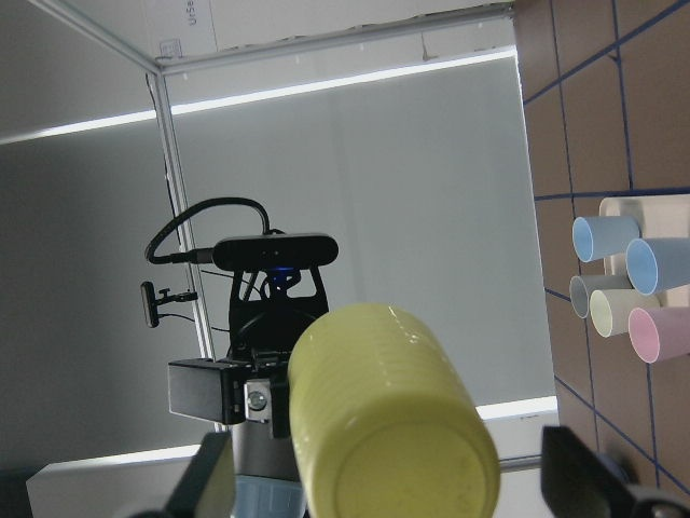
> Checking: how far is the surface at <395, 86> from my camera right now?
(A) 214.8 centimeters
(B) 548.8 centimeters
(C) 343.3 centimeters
(A) 214.8 centimeters
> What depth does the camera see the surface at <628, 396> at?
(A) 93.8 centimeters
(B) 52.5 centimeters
(A) 93.8 centimeters
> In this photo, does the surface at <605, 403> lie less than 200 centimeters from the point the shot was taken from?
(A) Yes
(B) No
(A) Yes
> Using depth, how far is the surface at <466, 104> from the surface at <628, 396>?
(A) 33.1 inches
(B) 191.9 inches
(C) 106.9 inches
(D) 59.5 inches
(D) 59.5 inches
